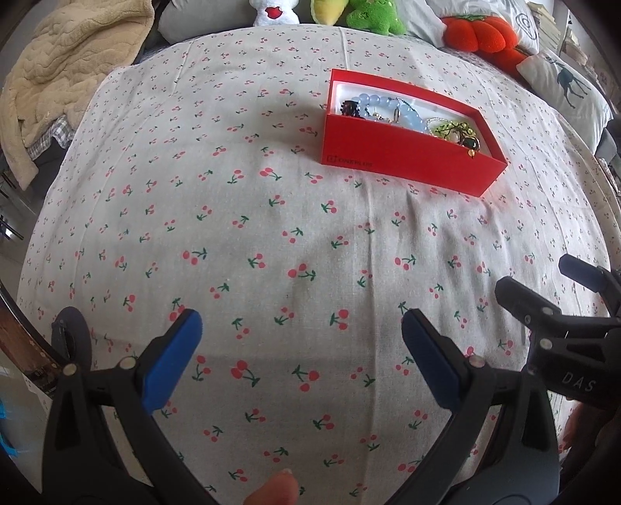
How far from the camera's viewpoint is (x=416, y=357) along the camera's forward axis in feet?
0.277

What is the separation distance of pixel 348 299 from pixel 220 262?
0.090 m

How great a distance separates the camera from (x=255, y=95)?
0.253 metres

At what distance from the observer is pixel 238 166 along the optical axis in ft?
0.643

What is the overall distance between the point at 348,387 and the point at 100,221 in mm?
267

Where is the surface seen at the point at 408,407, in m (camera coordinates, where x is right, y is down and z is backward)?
(0.066, 0.099, -0.110)

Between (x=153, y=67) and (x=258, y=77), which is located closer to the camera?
(x=258, y=77)

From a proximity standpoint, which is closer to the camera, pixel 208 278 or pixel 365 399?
pixel 365 399

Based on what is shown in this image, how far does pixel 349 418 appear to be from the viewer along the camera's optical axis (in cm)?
10.9

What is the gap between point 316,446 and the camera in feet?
0.333

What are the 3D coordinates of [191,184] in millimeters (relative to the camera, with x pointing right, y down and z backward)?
(-95, -53, -190)

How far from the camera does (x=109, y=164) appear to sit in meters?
0.222

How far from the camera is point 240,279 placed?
15.6 centimetres

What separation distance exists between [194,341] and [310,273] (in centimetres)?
8.8

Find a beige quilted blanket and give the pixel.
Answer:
(73,74)

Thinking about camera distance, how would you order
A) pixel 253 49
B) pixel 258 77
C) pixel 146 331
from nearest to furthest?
pixel 146 331
pixel 258 77
pixel 253 49

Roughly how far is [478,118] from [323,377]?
0.295m

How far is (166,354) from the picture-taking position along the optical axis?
70 mm
